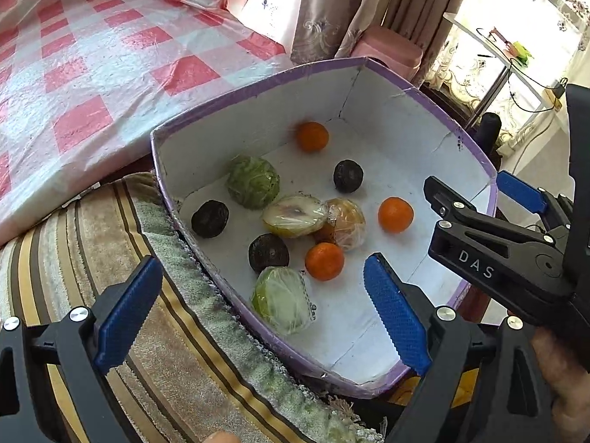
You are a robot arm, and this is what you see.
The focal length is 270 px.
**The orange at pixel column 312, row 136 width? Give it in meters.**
roughly 0.047 meters

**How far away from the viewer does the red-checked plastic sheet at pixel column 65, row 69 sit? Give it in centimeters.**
The red-checked plastic sheet at pixel column 65, row 69 sits about 24.2 centimeters away.

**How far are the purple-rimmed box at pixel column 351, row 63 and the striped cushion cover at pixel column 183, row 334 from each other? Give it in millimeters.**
~341 millimeters

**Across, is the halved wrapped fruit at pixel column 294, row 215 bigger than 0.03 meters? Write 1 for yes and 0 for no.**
1

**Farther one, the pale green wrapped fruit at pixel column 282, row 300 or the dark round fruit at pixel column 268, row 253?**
I think the dark round fruit.

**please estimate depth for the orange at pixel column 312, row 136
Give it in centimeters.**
Its depth is about 34.2 centimeters.

